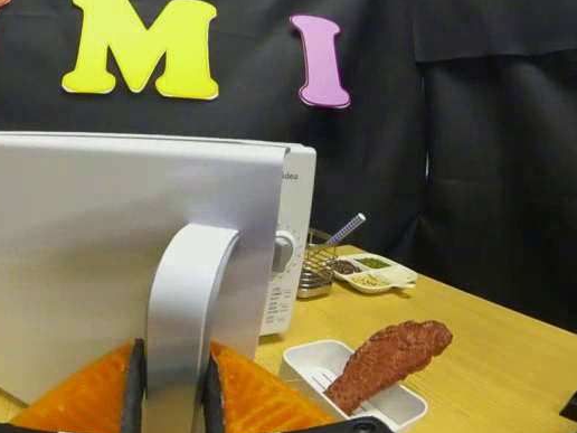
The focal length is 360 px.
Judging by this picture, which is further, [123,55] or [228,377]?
[123,55]

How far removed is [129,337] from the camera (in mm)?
131

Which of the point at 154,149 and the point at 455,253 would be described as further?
the point at 455,253

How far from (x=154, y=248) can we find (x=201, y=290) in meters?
0.032

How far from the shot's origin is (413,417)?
228mm

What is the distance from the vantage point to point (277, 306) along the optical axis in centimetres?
38.4

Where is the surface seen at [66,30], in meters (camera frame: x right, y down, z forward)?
(-0.420, -0.434, 0.525)

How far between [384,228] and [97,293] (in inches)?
38.54

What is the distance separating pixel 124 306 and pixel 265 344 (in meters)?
0.284

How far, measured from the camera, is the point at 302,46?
81.7 centimetres

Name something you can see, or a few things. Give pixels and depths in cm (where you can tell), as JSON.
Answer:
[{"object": "small white tray", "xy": [318, 365], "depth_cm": 32.2}, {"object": "wire basket", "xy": [318, 269]}, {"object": "food", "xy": [388, 359], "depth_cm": 26.5}, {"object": "divided dish", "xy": [375, 272], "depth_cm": 63.4}, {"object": "white microwave", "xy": [292, 231], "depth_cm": 35.7}]

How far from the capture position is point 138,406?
8.7 centimetres

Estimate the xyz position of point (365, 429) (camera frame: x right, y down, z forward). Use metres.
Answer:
(0.025, 0.062, 0.077)

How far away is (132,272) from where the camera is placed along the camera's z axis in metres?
0.125

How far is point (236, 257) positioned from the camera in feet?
0.414

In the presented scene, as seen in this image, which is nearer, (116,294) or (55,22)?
(116,294)

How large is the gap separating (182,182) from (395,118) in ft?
3.194

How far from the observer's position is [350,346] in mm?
397
